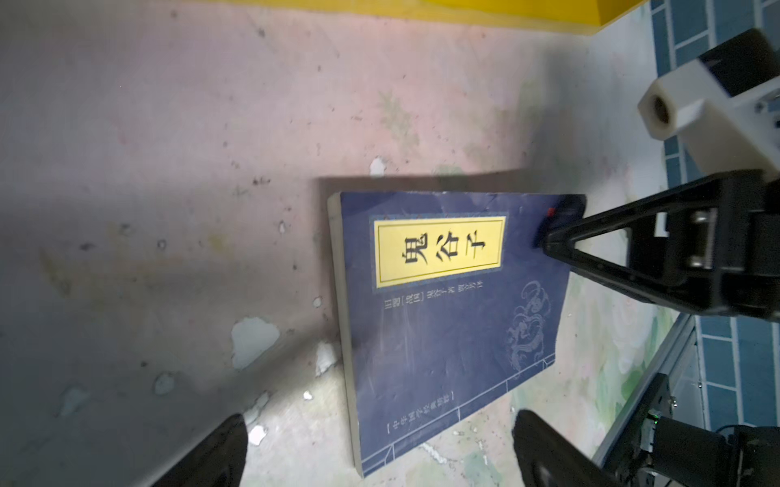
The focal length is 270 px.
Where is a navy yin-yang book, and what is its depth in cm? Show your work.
Pixel: (451, 291)
Opposite edges: (456, 192), (456, 422)
Span in pixels = 422 - 192 = 230 px
True span: about 11.9 cm
Distance from the camera = focal length * true span / span in pixels = 270 * 11.9 / 230 = 14.0 cm
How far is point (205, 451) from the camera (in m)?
0.07
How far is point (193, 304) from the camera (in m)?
0.10
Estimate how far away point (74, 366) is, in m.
0.09
